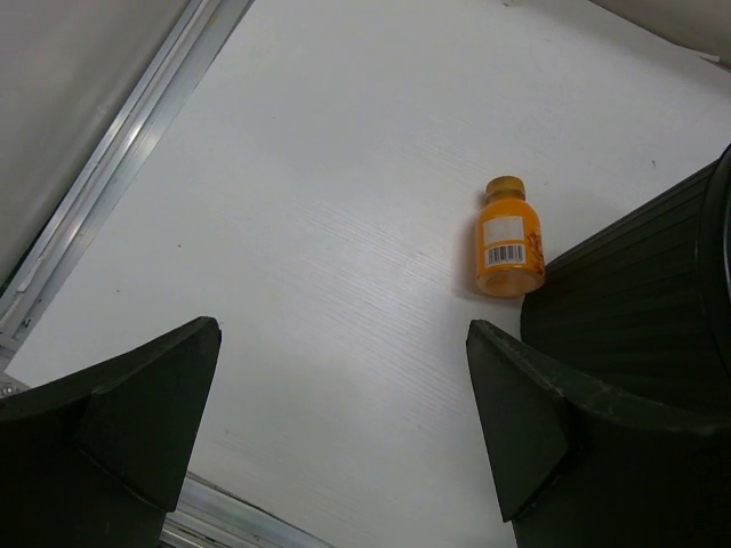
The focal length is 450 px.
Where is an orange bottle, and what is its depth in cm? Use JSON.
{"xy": [508, 240], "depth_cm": 41.4}
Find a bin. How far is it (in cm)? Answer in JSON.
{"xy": [640, 309], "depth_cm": 27.7}
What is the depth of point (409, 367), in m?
0.451
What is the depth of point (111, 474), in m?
0.088
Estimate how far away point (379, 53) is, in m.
0.516
